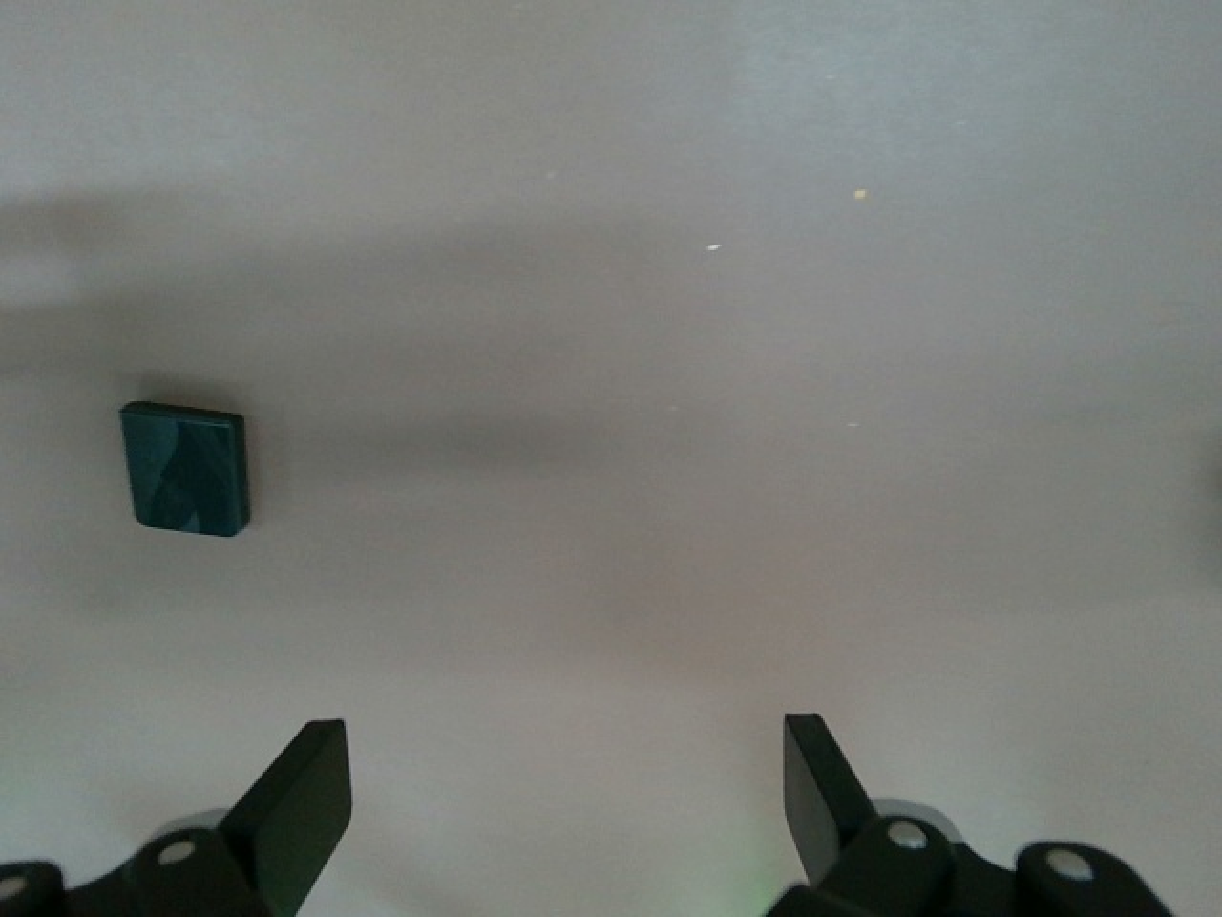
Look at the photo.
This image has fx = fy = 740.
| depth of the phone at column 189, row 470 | 468 mm. |
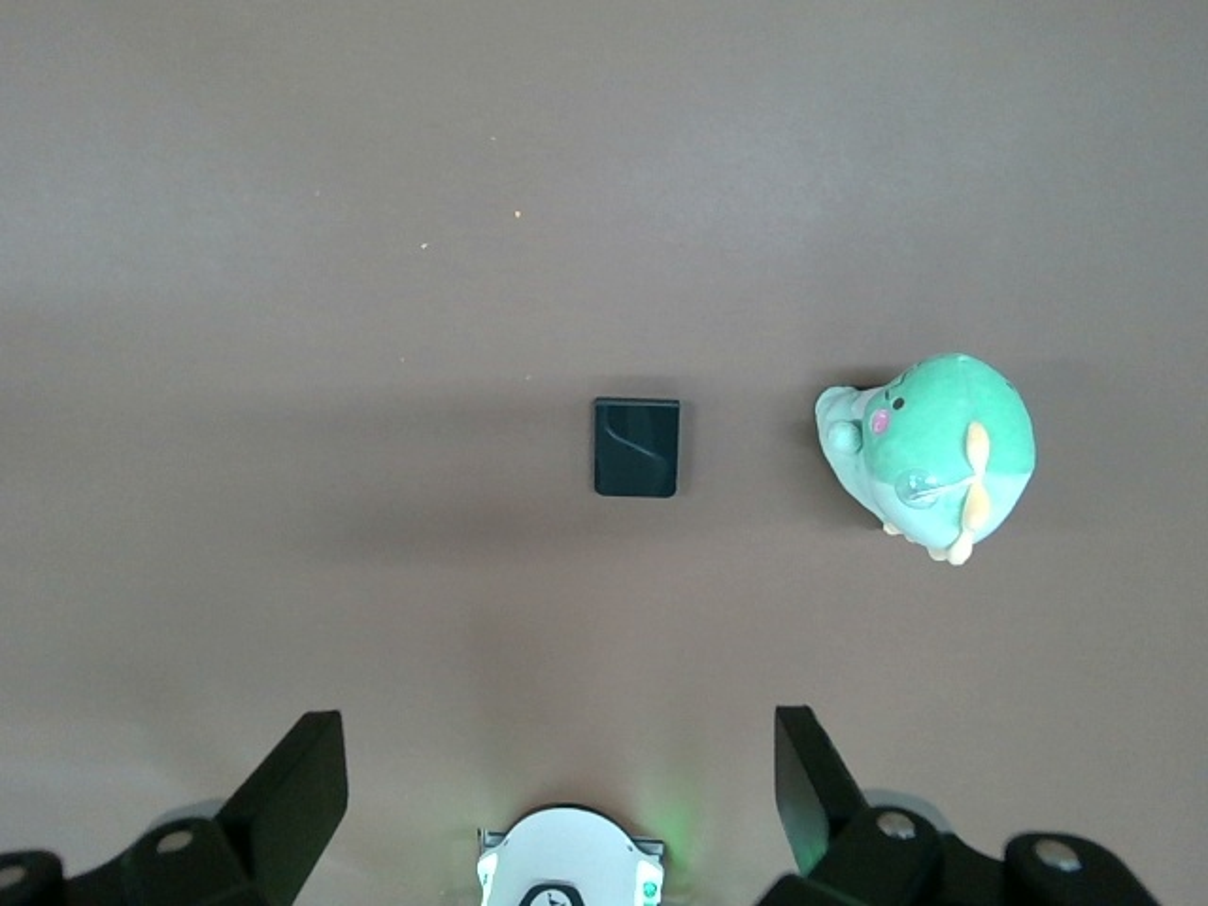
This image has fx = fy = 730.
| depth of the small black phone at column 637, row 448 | 619 mm. |
